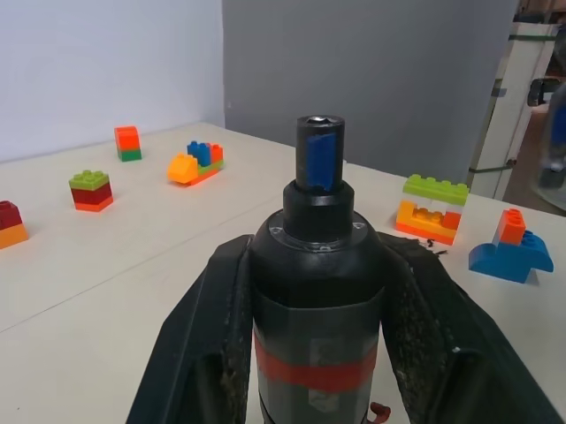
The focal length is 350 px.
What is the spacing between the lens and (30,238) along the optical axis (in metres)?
0.348

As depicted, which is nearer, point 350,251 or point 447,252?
point 350,251

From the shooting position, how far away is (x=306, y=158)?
73 millimetres

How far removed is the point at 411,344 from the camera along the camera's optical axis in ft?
0.228

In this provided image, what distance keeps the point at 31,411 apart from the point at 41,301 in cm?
10.1

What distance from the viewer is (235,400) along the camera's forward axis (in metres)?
0.065

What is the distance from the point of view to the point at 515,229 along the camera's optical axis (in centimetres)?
30.3

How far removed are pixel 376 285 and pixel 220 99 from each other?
85.1 cm

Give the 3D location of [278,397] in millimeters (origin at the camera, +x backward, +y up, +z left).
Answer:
(-90, -48, 1)

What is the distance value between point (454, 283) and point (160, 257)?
29.8cm

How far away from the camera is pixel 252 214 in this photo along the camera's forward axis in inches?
16.01

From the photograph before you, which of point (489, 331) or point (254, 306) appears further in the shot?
point (254, 306)

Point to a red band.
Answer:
[317,373]

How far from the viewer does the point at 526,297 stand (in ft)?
0.971

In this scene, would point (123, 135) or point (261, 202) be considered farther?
point (123, 135)

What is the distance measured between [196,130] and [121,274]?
1.703 ft

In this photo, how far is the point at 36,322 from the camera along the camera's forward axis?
0.811ft

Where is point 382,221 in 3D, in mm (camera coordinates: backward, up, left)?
(-403, -9, -115)
